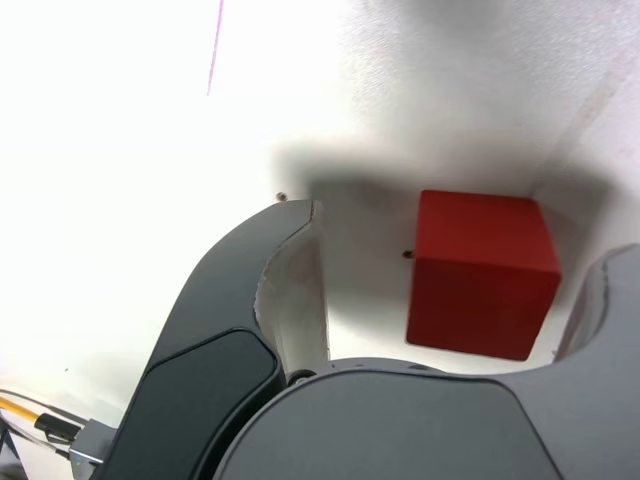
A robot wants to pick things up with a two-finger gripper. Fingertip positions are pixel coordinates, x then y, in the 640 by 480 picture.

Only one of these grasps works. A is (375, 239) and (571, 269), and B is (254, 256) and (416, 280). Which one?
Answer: A

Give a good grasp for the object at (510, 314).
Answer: [[351, 250], [621, 244]]

